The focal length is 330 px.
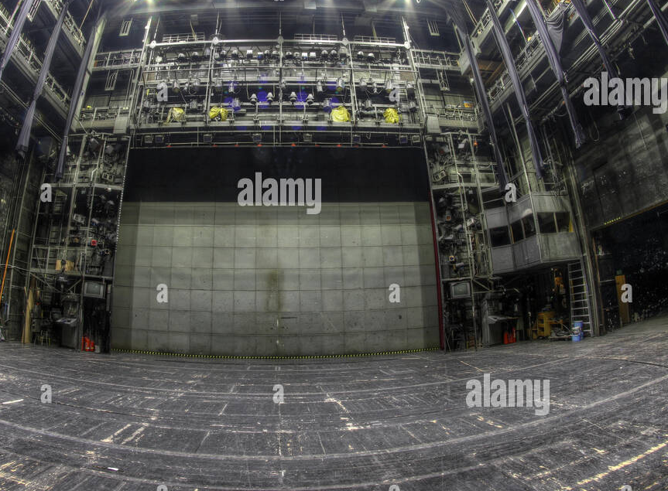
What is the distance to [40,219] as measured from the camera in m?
12.0

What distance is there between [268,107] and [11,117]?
1061 cm

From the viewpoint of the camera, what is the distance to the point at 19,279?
11580 mm

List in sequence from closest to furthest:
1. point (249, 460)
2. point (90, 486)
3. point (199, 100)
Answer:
point (90, 486) → point (249, 460) → point (199, 100)

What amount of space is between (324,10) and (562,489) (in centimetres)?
2040

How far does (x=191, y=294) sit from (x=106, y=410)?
10.7 meters

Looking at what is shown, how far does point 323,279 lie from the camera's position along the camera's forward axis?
1489 centimetres

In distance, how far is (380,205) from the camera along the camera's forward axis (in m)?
16.0

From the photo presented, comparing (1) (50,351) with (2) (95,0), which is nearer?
(1) (50,351)

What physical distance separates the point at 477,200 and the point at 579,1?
7.08 metres

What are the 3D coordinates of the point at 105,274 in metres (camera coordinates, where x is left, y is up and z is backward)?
(9.31, -1.15, -11.62)

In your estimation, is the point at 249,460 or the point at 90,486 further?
the point at 249,460

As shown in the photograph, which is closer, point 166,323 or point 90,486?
point 90,486

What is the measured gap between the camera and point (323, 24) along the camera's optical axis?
17.6 meters

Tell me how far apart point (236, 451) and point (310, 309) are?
38.3 ft

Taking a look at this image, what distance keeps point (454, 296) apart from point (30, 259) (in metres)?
17.9

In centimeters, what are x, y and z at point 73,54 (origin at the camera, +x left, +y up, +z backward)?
(1236, 900, -1285)

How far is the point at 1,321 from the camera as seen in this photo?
35.0 ft

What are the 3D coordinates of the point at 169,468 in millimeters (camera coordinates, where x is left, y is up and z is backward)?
(1316, -1729, -2415)

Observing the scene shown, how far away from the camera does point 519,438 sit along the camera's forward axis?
3446mm

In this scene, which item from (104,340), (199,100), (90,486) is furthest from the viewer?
(199,100)

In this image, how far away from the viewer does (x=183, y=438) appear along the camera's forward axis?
121 inches

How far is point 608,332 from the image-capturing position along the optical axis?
14.0 metres
